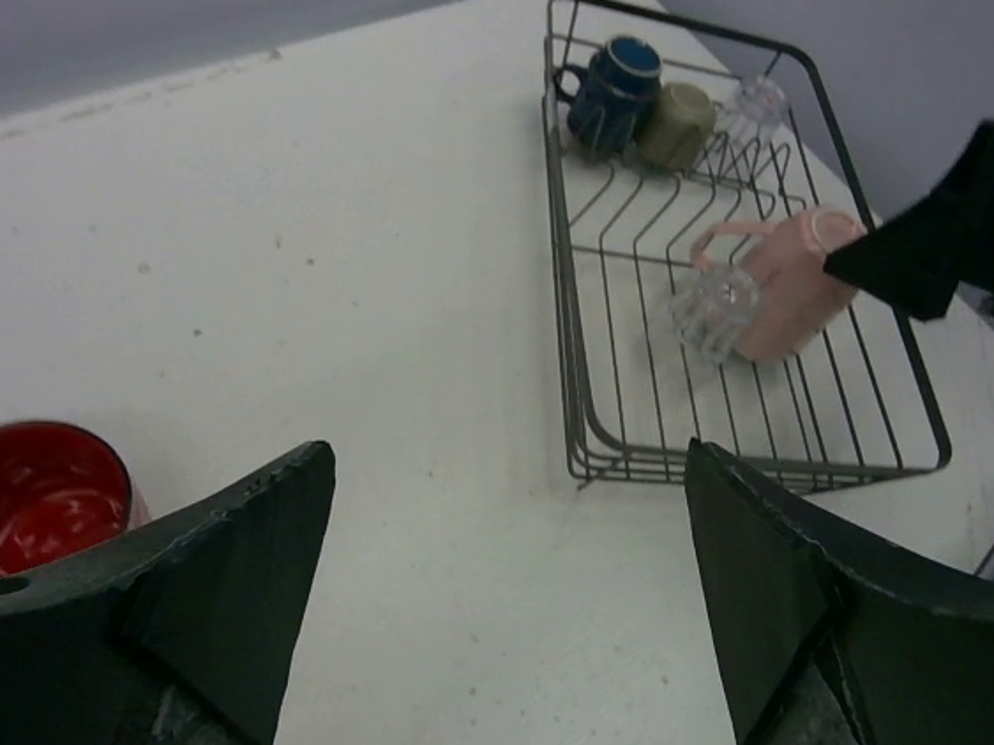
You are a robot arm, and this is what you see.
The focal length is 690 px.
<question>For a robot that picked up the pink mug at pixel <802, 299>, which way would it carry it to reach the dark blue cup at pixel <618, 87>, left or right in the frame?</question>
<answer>Left.</answer>
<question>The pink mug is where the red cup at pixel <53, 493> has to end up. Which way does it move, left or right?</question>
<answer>Right.</answer>
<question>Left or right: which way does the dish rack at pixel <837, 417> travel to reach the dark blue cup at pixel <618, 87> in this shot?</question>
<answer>Left.</answer>
